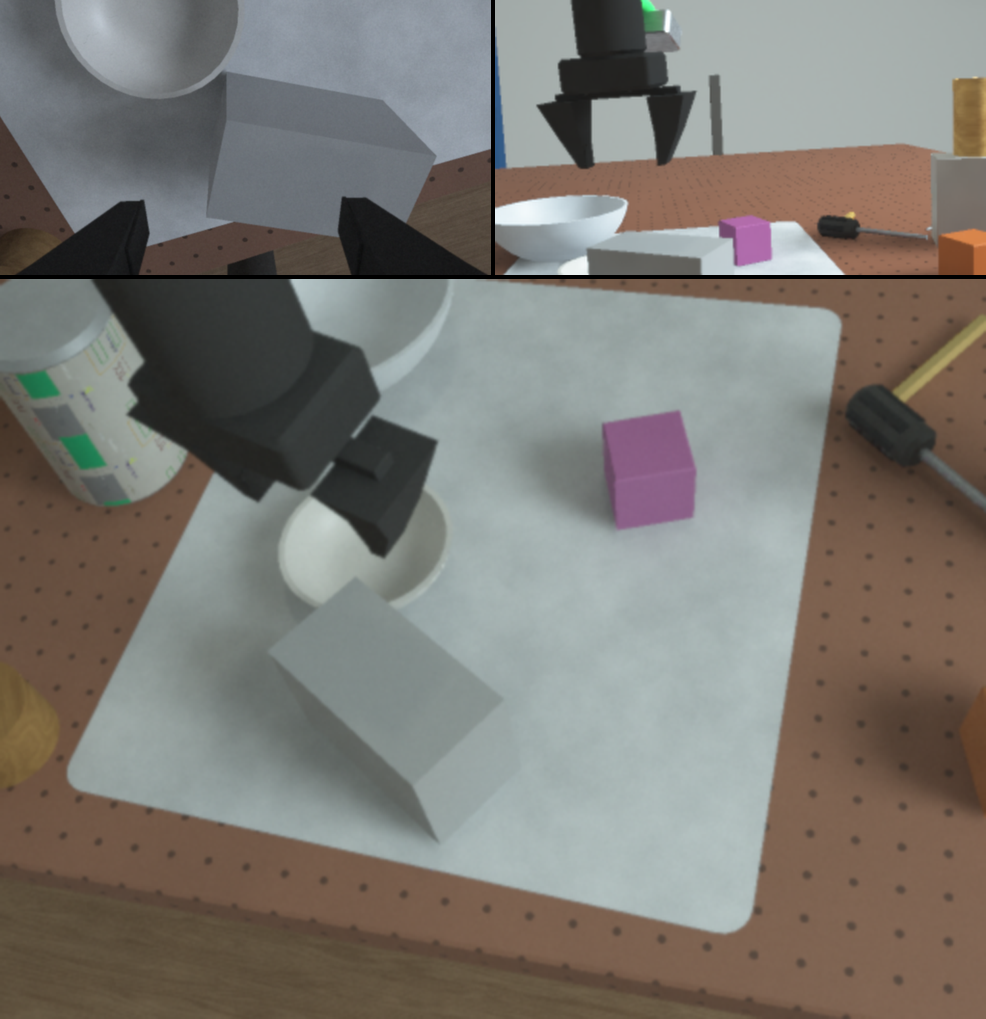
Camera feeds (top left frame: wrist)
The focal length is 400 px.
In order to align with the cylinder at (11, 257), should the arm translate left or right?
A) left
B) right
Answer:
A)
For the bowl at (149, 4), what's the left/right correction for the gripper?
A) 0.047 m left
B) 0.047 m right
Answer:
A)
how far do I still have to push forward to be even with the cylinder at (11, 257)
A) 0.038 m
B) 0.082 m
C) 0.177 m
D) 0.018 m
Answer:
B)
Please tell me the depth of the bowl at (149, 4) as seen from the camera.
A) 0.052 m
B) 0.103 m
C) 0.206 m
Answer:
C)
Up or down relative to the camera picture to get the arm pointing at the cylinder at (11, 257)?
A) up
B) down
Answer:
B)
